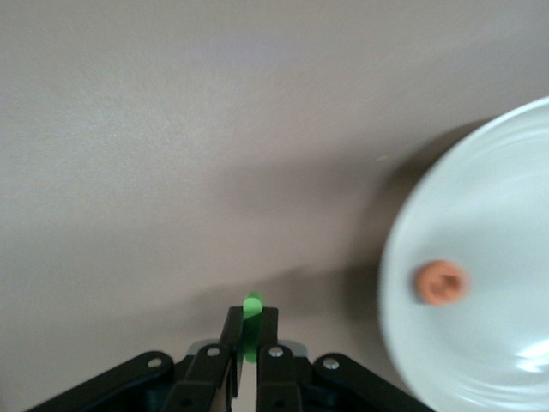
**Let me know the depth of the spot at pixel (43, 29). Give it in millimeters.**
178mm

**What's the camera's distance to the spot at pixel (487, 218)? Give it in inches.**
7.4in

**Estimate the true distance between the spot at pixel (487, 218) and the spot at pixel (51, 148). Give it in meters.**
0.254m

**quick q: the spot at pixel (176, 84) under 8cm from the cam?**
no

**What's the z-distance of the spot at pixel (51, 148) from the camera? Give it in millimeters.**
190mm

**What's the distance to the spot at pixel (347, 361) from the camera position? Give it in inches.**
4.4in

